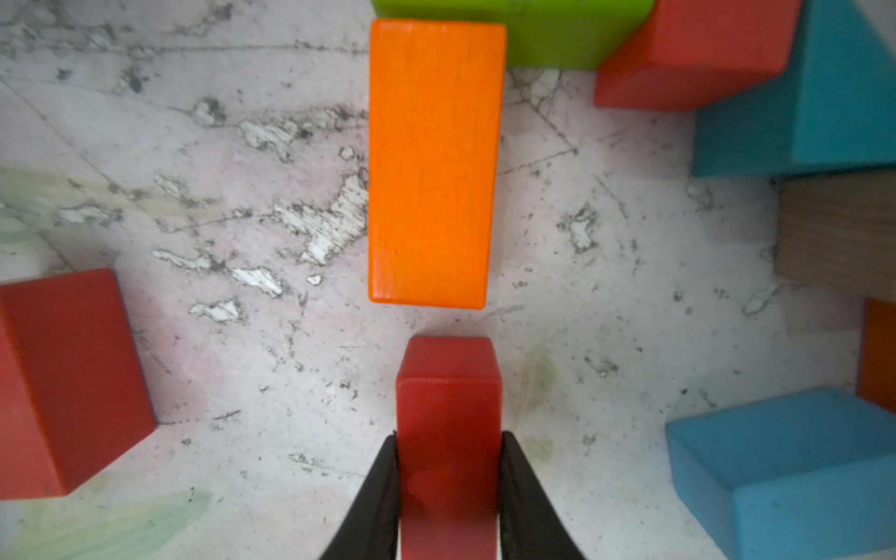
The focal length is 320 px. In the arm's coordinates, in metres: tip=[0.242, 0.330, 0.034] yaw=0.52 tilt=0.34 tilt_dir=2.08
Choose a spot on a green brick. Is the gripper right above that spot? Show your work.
Green brick: at (561, 33)
Going straight down, the gripper lands at: (445, 455)
Gap right in the picture ~ 0.028 m
Gap up in the picture ~ 0.106 m
Picture right, in the arm's axes = (cos(yaw), sin(yaw)) = (cos(0.52), sin(0.52)) = (0.868, 0.497)
Picture up, in the arm's axes = (-sin(yaw), cos(yaw)) = (-0.497, 0.868)
Move = gap right * picture right + gap up * picture up = 0.028 * (0.868, 0.497) + 0.106 * (-0.497, 0.868) = (-0.028, 0.106) m
Target = tip + move = (0.242, 0.330) + (-0.028, 0.106) = (0.214, 0.436) m
Distance to move = sqrt((-0.028)**2 + 0.106**2) = 0.110 m
Lined up (within 0.02 m)? 0.110 >= 0.02, so no
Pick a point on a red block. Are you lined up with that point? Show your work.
Red block: at (76, 411)
Going straight down, the gripper lands at: (445, 455)
Gap right in the picture ~ -0.114 m
Gap up in the picture ~ 0.011 m
Picture right, in the arm's axes = (cos(yaw), sin(yaw)) = (cos(0.52), sin(0.52)) = (0.868, 0.497)
Picture up, in the arm's axes = (-sin(yaw), cos(yaw)) = (-0.497, 0.868)
Move = gap right * picture right + gap up * picture up = -0.114 * (0.868, 0.497) + 0.011 * (-0.497, 0.868) = (-0.104, -0.047) m
Target = tip + move = (0.242, 0.330) + (-0.104, -0.047) = (0.138, 0.283) m
Distance to move = sqrt((-0.104)**2 + (-0.047)**2) = 0.114 m
Lined up (within 0.02 m)? 0.114 >= 0.02, so no
